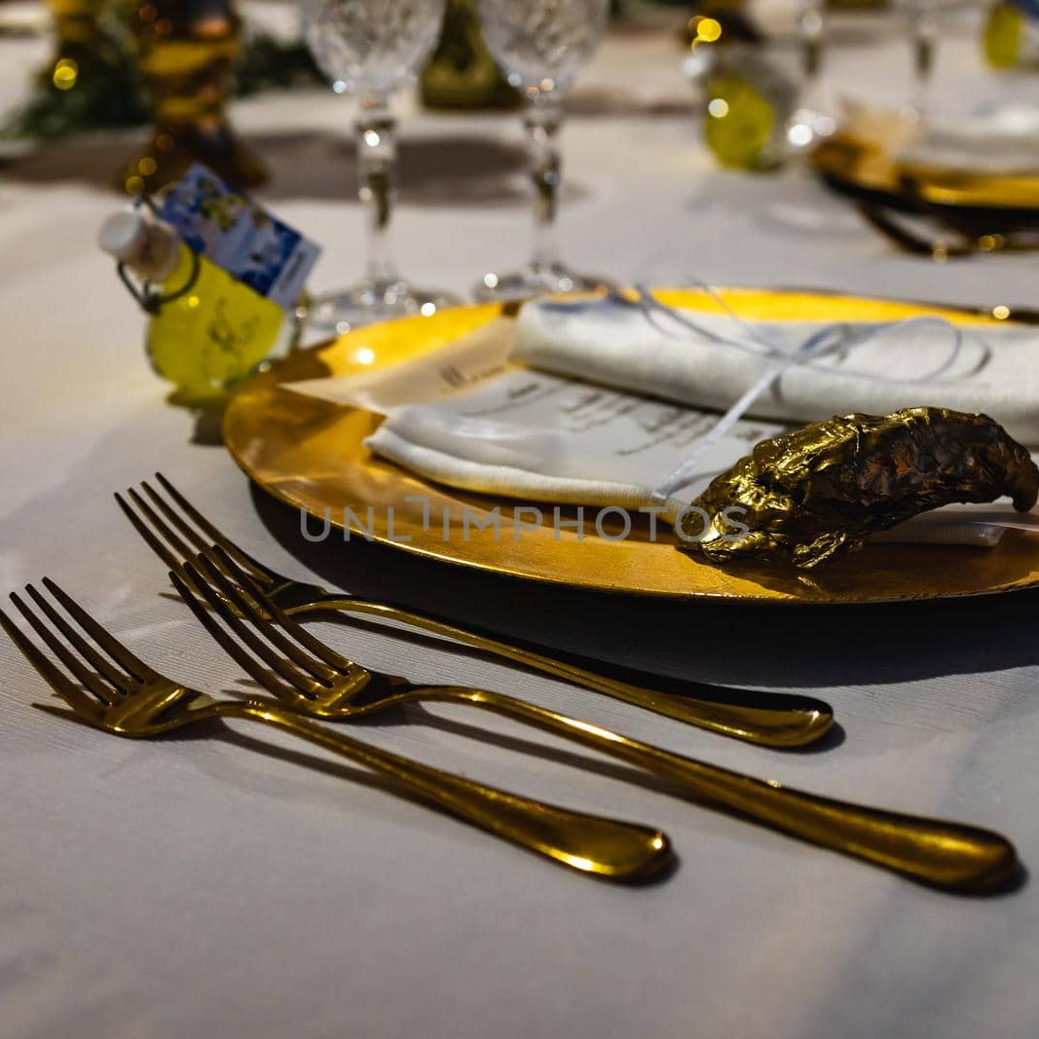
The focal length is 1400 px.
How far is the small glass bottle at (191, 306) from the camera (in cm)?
79.1
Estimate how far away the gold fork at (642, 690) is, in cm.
50.1
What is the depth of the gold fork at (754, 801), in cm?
44.2
